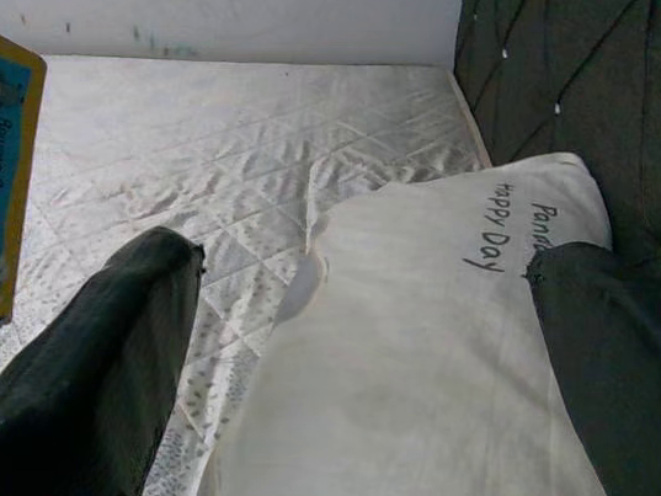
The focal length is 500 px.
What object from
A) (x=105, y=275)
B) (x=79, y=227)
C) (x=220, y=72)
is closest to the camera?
(x=105, y=275)

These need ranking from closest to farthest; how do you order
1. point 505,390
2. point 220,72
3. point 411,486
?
point 411,486, point 505,390, point 220,72

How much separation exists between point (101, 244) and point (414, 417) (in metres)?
0.536

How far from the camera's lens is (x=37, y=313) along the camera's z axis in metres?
0.580

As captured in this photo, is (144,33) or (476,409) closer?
(476,409)

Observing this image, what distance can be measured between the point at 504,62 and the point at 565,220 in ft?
1.546

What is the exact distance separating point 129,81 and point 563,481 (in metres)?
1.192

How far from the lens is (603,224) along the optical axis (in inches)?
18.36

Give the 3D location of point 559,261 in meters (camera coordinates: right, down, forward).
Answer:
(0.042, 0.002, 0.093)

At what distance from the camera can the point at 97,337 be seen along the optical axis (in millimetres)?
64

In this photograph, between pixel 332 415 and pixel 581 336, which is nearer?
pixel 581 336

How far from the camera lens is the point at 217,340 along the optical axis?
555mm

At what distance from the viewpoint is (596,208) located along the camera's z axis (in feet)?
1.554

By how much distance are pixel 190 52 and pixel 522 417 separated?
127.1cm

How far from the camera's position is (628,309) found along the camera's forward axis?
7.3 cm

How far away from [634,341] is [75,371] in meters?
0.073

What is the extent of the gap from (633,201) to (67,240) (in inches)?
26.63

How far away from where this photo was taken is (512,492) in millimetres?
261

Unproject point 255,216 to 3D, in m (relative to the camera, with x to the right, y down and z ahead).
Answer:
(-0.110, -0.047, 0.738)

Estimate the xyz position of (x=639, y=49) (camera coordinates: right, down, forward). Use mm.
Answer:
(276, -177, 445)

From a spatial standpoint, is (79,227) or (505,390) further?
(79,227)

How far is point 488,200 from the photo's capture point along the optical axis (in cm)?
47.7

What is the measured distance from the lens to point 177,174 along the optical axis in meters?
0.831
